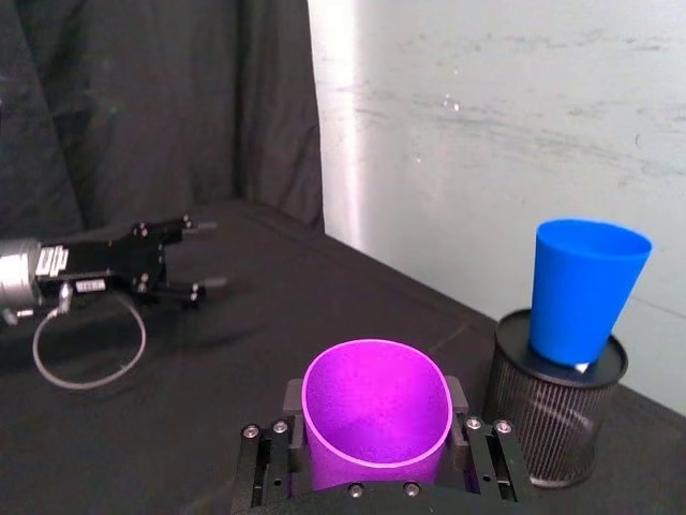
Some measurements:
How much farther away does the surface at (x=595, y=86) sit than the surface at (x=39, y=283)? Around 0.233 m deeper.
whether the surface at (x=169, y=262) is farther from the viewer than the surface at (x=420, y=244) No.
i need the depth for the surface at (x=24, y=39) Maybe 0.610 m.
